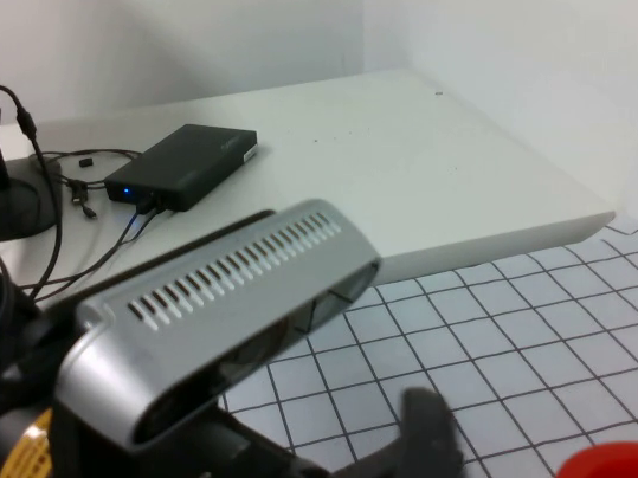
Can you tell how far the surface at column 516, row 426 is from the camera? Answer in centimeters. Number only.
50.0
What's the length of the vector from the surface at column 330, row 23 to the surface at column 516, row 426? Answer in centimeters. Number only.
90.8
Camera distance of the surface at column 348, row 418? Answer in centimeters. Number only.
50.5
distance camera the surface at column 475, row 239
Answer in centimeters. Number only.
70.7
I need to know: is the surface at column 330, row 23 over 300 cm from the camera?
no
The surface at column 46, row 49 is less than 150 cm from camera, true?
yes
